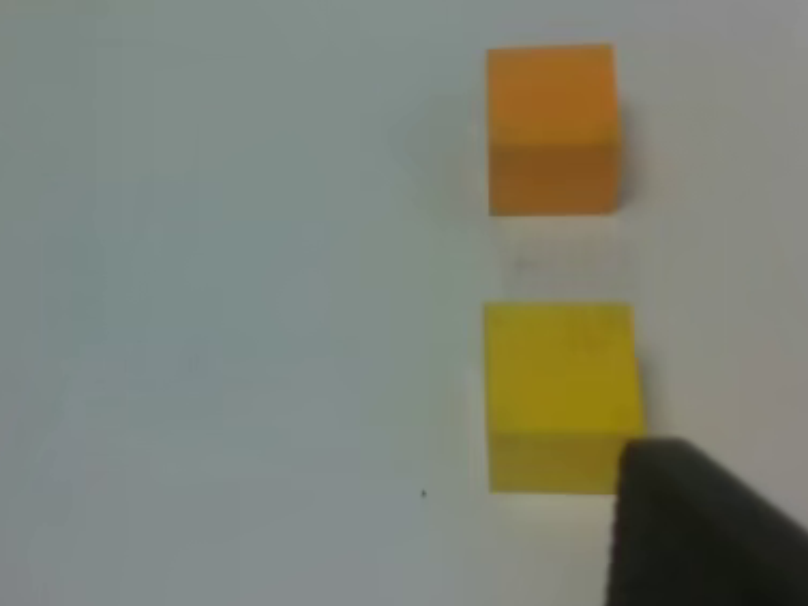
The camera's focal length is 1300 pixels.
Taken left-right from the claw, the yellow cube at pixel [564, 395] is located 94 mm right.
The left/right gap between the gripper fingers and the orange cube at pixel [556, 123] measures 109 mm right.
